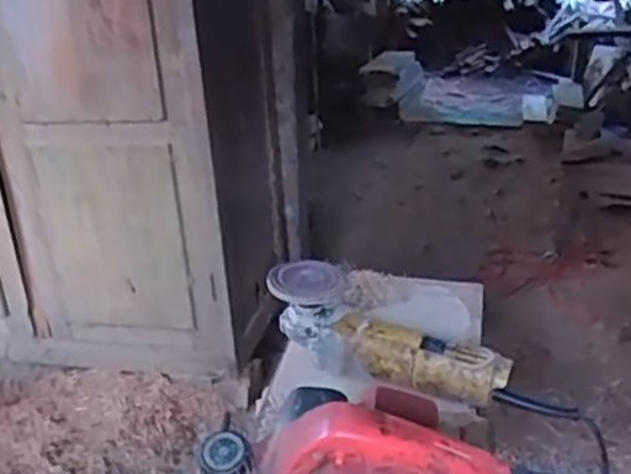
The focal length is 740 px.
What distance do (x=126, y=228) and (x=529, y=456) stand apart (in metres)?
1.002

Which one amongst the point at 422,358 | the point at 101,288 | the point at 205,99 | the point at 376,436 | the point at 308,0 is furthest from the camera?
the point at 308,0

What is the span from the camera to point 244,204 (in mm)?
1768

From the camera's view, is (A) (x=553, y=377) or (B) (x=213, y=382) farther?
(A) (x=553, y=377)

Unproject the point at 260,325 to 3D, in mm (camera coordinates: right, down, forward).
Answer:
(-139, 223, 1865)

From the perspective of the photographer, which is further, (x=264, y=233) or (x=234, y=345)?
(x=264, y=233)

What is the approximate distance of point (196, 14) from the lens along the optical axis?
1.341 metres

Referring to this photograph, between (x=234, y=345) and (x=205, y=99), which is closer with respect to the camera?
(x=205, y=99)

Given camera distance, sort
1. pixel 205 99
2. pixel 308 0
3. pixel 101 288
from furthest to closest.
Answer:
pixel 308 0 > pixel 101 288 > pixel 205 99

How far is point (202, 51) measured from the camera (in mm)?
1422

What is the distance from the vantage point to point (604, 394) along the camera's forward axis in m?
1.894

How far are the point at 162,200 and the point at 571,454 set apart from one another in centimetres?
104.2

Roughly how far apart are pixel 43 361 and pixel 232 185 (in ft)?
2.294

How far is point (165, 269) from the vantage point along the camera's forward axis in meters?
1.648

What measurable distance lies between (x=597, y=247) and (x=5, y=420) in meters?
2.108

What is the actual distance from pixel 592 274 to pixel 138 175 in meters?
1.708

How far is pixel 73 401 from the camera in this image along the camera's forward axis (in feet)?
5.719

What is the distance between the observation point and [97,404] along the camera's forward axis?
5.721ft

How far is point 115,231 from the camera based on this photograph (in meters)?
1.568

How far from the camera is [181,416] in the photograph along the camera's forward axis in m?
1.662

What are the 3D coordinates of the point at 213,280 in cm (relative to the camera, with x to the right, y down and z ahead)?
(-22.8, 9.8, 164.7)

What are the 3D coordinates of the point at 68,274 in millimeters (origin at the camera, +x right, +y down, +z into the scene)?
(-557, 85, 1652)

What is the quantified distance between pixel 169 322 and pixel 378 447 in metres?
1.238
